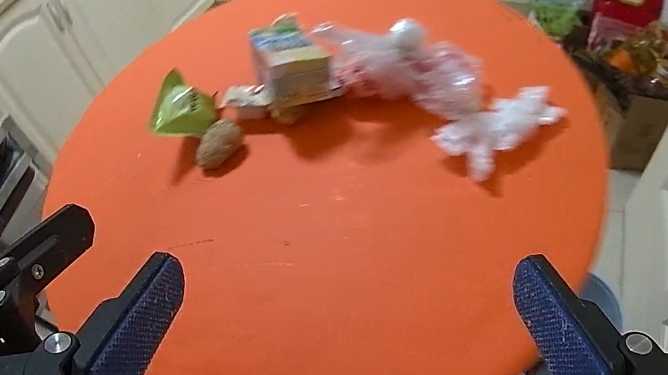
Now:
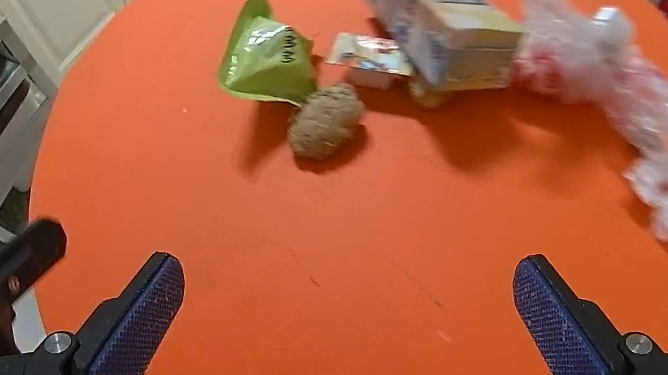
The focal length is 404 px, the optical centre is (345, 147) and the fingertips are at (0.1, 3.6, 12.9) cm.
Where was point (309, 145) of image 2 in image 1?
[206, 160]
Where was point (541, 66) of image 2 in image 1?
[357, 77]
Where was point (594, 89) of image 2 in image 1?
[401, 82]
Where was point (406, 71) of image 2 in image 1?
[267, 102]
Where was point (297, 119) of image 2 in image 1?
[199, 145]
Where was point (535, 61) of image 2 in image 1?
[353, 74]
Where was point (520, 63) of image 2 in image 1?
[343, 78]
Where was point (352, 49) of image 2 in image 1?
[235, 95]
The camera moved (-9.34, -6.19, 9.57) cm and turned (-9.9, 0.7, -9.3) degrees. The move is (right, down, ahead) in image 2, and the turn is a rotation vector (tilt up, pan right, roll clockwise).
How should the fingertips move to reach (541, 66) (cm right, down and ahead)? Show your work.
In image 1: (357, 77)
Lens distortion: too large to triangulate
Estimated depth: about 20.8 cm
Right of the camera: about 11.2 cm
Down from the camera: about -4.6 cm
Offset = (right, down, depth) - fingertips = (11.2, -4.6, 20.8) - (0.1, 3.6, 12.9) = (11.1, -8.2, 7.9) cm
Between the fingers? no
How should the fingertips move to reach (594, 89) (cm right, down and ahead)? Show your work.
In image 1: (401, 82)
Lens distortion: too large to triangulate
Estimated depth: about 19.8 cm
Right of the camera: about 14.3 cm
Down from the camera: about -3.4 cm
Offset = (right, down, depth) - fingertips = (14.3, -3.4, 19.8) - (0.1, 3.6, 12.9) = (14.2, -7.0, 6.9) cm
Between the fingers? no
